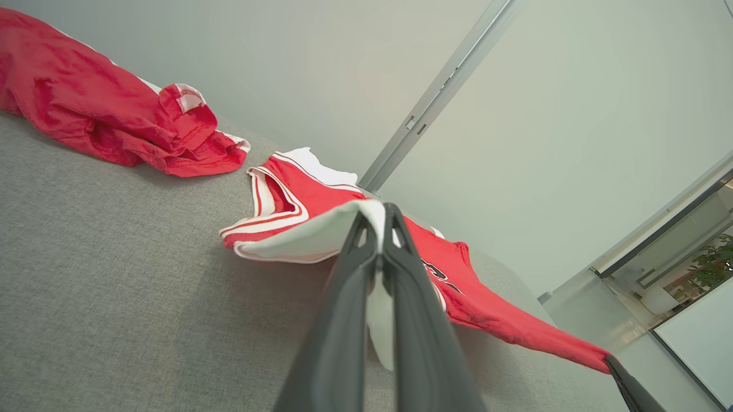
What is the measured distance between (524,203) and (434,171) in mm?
367

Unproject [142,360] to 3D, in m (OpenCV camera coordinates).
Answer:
(-0.143, 0.106, 0.169)

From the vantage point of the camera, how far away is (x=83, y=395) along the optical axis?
143 millimetres

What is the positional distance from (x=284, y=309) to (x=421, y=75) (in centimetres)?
65.9

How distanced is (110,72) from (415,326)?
1.410 feet

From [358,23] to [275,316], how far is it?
64.8 centimetres

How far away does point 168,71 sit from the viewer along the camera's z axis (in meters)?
0.65

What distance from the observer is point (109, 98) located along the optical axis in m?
0.29

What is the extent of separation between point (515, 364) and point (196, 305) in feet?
1.39

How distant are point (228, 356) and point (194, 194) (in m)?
0.17

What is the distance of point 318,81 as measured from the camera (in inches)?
27.63

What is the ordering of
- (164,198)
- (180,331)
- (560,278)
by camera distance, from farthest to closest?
(560,278) > (164,198) > (180,331)

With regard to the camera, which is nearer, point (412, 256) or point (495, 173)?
point (412, 256)

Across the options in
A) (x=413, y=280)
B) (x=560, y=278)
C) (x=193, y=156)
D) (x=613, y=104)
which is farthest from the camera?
(x=560, y=278)

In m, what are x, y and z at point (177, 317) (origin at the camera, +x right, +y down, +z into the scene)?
(-0.137, 0.089, 0.196)

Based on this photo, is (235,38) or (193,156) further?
(235,38)

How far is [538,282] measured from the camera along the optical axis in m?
1.21

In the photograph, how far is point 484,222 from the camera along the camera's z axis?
1004 millimetres

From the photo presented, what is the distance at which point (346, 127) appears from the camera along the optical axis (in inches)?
30.44

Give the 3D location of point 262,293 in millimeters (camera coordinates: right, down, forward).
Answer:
(-94, 89, 248)

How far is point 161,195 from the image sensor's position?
0.26 metres

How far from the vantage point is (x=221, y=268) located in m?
0.24

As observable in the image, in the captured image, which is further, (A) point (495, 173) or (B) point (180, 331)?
(A) point (495, 173)
